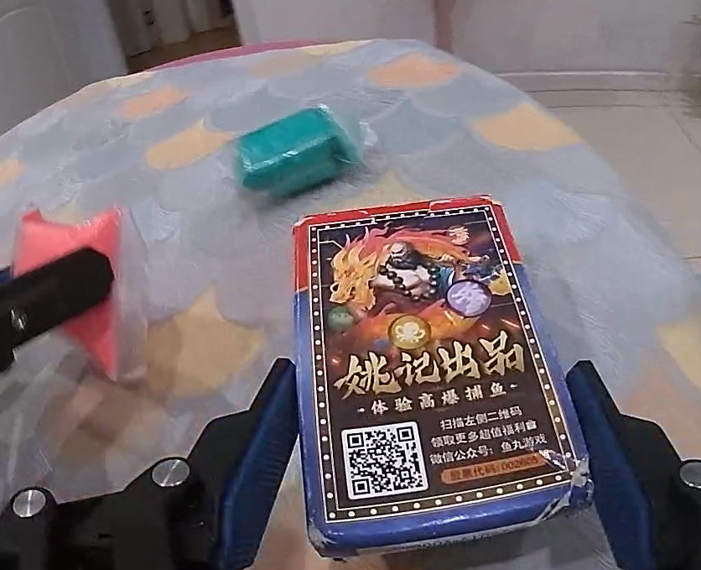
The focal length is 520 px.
At what distance from the camera does the point at (x=28, y=424) appear?
A. 361 mm
B. 250 mm
C. 173 mm
D. 119 mm
Answer: C
Tell me the distance between the camera and the point at (x=506, y=528).
A. 61 mm
B. 86 mm
Answer: B
camera to the point at (x=652, y=155) distance pls
A. 1322 mm
B. 733 mm
Answer: A
